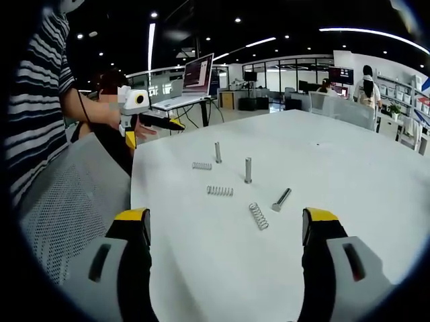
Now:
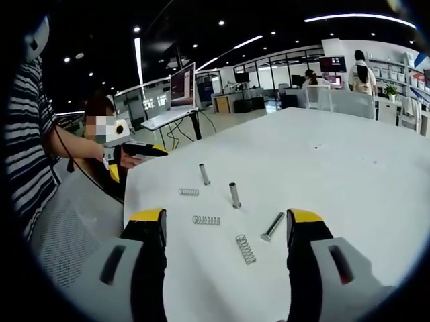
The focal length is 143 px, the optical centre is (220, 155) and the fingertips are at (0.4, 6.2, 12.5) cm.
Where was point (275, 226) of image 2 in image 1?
[284, 198]
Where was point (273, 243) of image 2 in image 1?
[282, 213]
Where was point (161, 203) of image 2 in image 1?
[174, 175]
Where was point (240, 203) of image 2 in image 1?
[251, 179]
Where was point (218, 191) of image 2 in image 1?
[229, 168]
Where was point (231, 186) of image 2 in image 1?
[247, 160]
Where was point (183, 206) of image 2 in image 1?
[196, 178]
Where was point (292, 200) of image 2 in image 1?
[296, 184]
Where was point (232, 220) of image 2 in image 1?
[244, 192]
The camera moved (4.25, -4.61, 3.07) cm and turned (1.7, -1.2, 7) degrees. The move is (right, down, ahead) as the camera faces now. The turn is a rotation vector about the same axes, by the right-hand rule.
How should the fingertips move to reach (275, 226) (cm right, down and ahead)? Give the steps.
Match in image 1: (284, 198)
Lens distortion: too large to triangulate
Estimated depth ≈ 21.0 cm
Right of the camera ≈ 9.4 cm
Down from the camera ≈ 12.4 cm
From the fingertips = (right, down, depth) − fingertips = (9.4, 12.4, 21.0) − (0.4, 6.2, 12.5) = (9.0, 6.2, 8.5) cm
Would the fingertips close on that exact spot? no
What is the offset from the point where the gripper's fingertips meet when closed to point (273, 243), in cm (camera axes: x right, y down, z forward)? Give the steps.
Match in image 1: (282, 213)
Lens distortion: too large to triangulate
Estimated depth ≈ 18.3 cm
Right of the camera ≈ 8.3 cm
Down from the camera ≈ 14.0 cm
From the fingertips = (right, down, depth) − fingertips = (8.3, 14.0, 18.3) − (0.4, 6.2, 12.5) = (7.9, 7.8, 5.8) cm
Would the fingertips close on that exact spot? no
